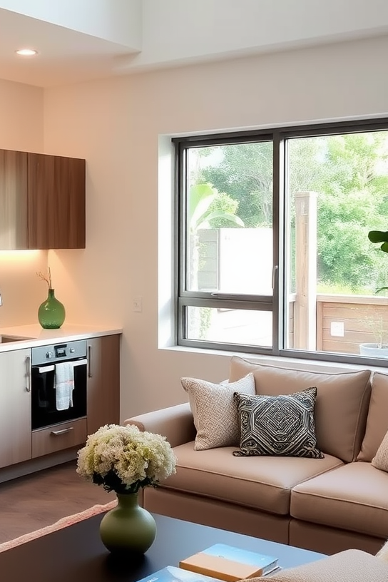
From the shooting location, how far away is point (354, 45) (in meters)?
4.60

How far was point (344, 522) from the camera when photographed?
3299mm

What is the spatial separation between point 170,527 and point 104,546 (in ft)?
1.00

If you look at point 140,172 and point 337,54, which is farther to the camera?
point 140,172

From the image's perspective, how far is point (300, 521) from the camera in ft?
11.4

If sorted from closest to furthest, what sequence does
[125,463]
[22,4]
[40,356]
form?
[125,463], [22,4], [40,356]

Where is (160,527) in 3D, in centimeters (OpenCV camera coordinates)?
(-13, 90, 310)

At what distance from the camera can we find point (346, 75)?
4.64m

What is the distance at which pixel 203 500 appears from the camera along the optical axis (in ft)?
12.3

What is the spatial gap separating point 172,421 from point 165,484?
34 cm

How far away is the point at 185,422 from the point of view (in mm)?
4156

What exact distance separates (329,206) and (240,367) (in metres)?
1.22

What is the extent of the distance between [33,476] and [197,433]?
1.62 m

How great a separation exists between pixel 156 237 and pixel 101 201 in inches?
22.9

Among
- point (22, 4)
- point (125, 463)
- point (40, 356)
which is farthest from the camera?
point (40, 356)

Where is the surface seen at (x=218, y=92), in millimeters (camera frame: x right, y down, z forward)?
(157, -1270, 5162)

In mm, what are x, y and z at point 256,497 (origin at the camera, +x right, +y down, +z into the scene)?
(269, 895, 3541)

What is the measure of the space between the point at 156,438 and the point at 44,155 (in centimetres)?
328

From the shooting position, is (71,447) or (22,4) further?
(71,447)

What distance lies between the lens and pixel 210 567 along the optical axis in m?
2.59

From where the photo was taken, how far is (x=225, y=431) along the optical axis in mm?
4020

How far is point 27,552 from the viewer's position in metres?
2.84
